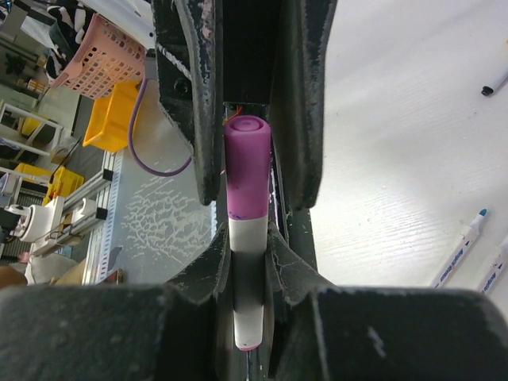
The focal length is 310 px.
Find the depth of the pink cap located at (248,134).
a) 5.3cm b) 7.5cm
Answer:
b
What width must the gripper clear to close on the pink cap located at (248,134) in centimeters?
Answer:
1.1cm.
What's the real length of the pink cap located at (248,134), longest dimension?
a) 2.9cm b) 0.6cm c) 6.2cm d) 1.3cm
Answer:
a
